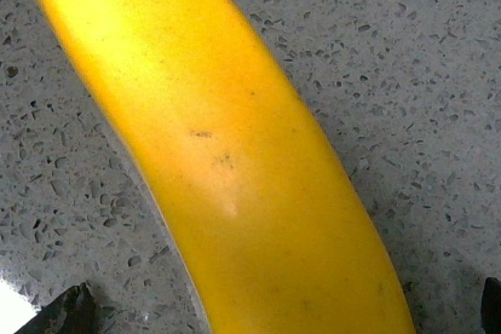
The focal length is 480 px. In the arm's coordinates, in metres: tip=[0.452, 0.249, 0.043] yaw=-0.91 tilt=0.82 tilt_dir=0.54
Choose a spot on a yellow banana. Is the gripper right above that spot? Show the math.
Yellow banana: at (275, 235)
Where the gripper would land: (271, 294)
Gap right in the picture ≈ -0.004 m
Gap up in the picture ≈ 0.008 m
Picture right, in the arm's axes = (cos(yaw), sin(yaw)) = (cos(-0.91), sin(-0.91)) = (0.614, -0.790)
Picture up, in the arm's axes = (-sin(yaw), cos(yaw)) = (0.790, 0.614)
Move = gap right · picture right + gap up · picture up = -0.004 · (0.614, -0.790) + 0.008 · (0.790, 0.614) = (0.004, 0.008) m
Target = tip + move = (0.452, 0.249) + (0.004, 0.008) = (0.456, 0.257) m
Length of the move = √(0.004² + 0.008²) = 0.009 m
Lined up (within 0.02 m)? 0.009 < 0.02, so yes
